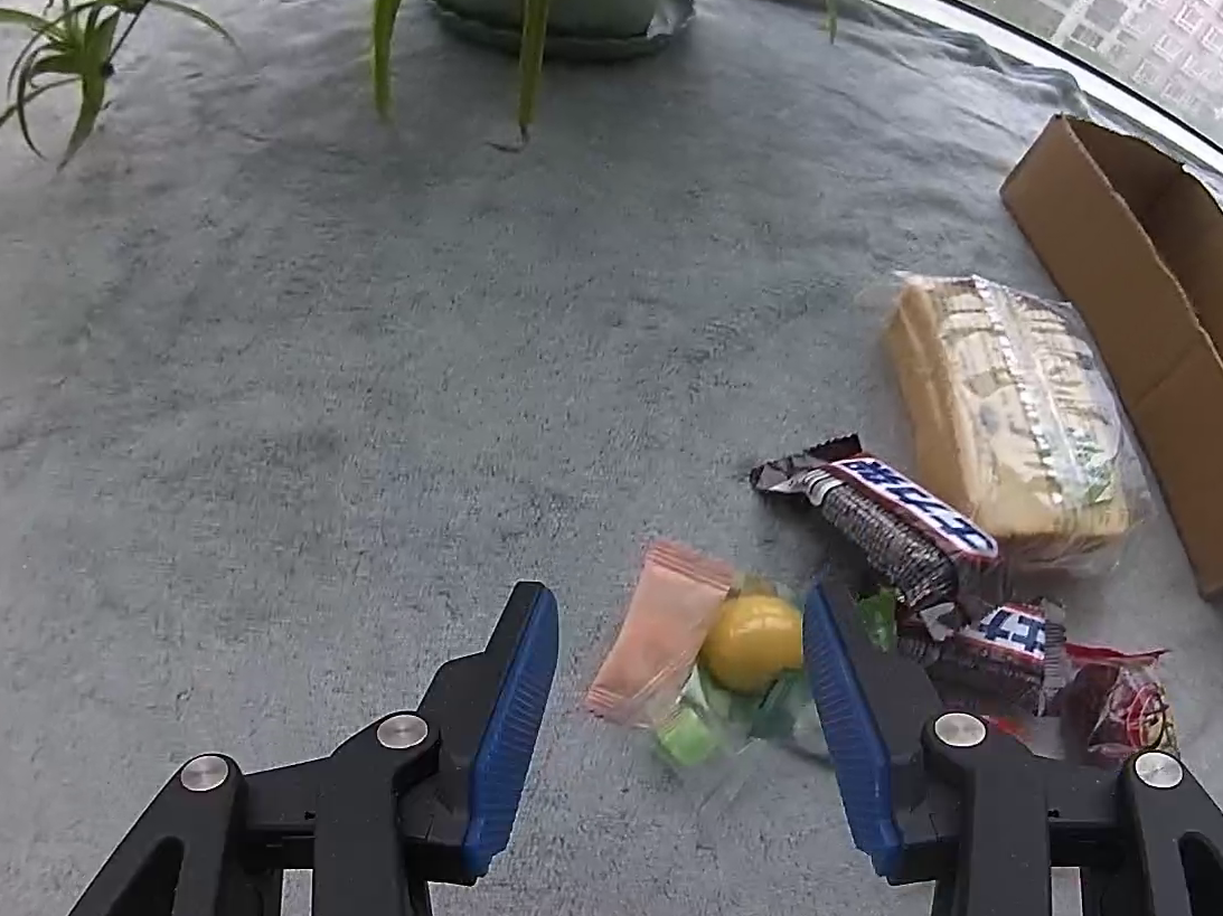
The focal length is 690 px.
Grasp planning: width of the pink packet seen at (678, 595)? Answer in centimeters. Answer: approx. 2.0 centimeters
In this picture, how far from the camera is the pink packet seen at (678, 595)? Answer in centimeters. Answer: approx. 16.6 centimeters
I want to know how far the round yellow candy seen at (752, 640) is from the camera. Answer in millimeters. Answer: approx. 164 millimeters
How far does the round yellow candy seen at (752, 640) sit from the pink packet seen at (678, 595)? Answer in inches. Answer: approx. 0.8 inches
